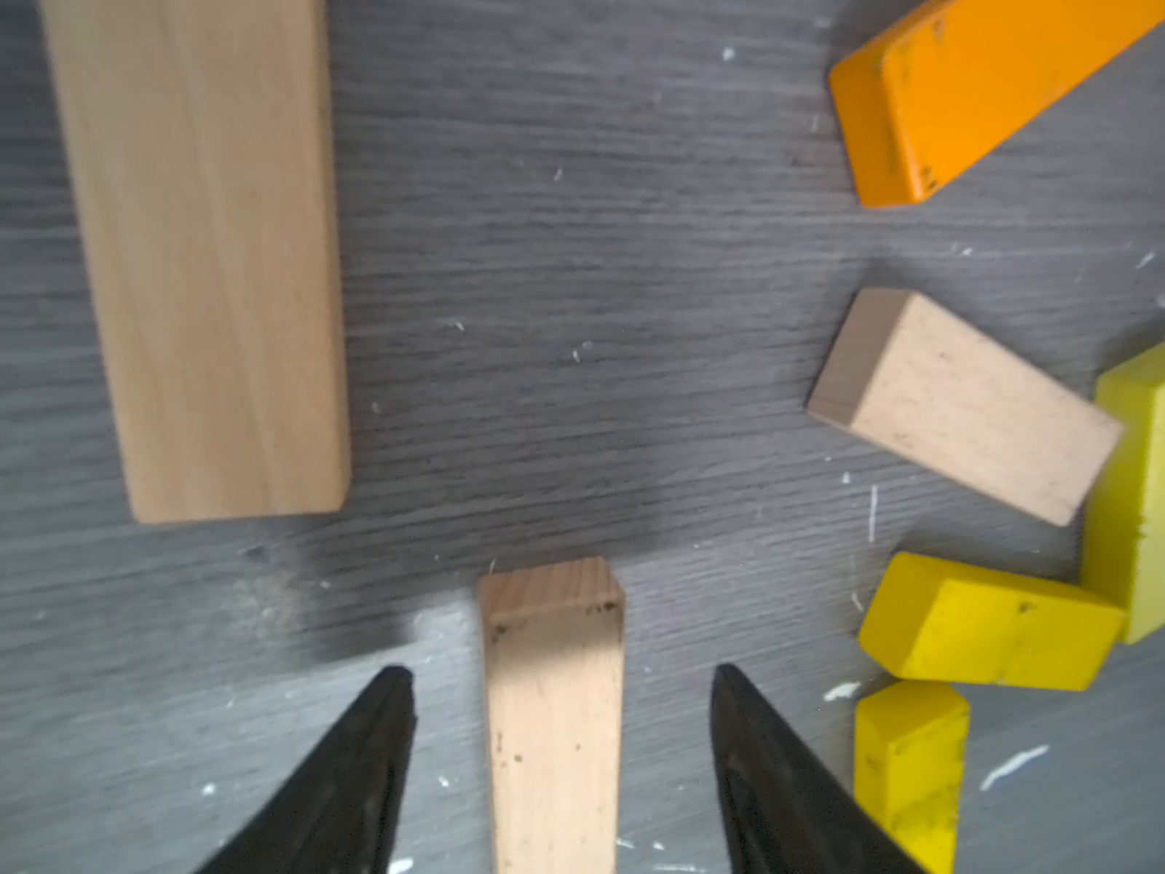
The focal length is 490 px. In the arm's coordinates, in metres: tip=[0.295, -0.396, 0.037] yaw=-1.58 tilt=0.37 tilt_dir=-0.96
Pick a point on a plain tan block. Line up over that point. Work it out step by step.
Plain tan block: pixel (553, 611)
Where the gripper would land: (546, 691)
Gap right in the image ≈ 0.002 m
Gap up in the image ≈ 0.017 m
Image right, in the arm's axes = (cos(yaw), sin(yaw)) = (cos(-1.58), sin(-1.58)) = (-0.009, -1.000)
Image up, in the arm's axes = (-sin(yaw), cos(yaw)) = (1.000, -0.009)
Move = gap right * image right + gap up * image up = 0.002 * (-0.009, -1.000) + 0.017 * (1.000, -0.009) = (0.017, -0.002) m
New position = tip + move = (0.295, -0.396) + (0.017, -0.002) = (0.312, -0.398) m
Length of the move = sqrt(0.017^2 + (-0.002)^2) = 0.017 m
Lined up to begin with (within 0.02 m)? 0.017 < 0.02, so yes
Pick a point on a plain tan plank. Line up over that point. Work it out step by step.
Plain tan plank: pixel (193, 95)
Where the gripper would land: (546, 691)
Gap right in the image ≈ -0.045 m
Gap up in the image ≈ 0.095 m
Image right, in the arm's axes = (cos(yaw), sin(yaw)) = (cos(-1.58), sin(-1.58)) = (-0.009, -1.000)
Image up, in the arm's axes = (-sin(yaw), cos(yaw)) = (1.000, -0.009)
Move = gap right * image right + gap up * image up = -0.045 * (-0.009, -1.000) + 0.095 * (1.000, -0.009) = (0.095, 0.044) m
New position = tip + move = (0.295, -0.396) + (0.095, 0.044) = (0.390, -0.352) m
Length of the move = sqrt(0.095^2 + 0.044^2) = 0.105 m
Lined up to begin with (within 0.02 m)? 0.105 >= 0.02, so no
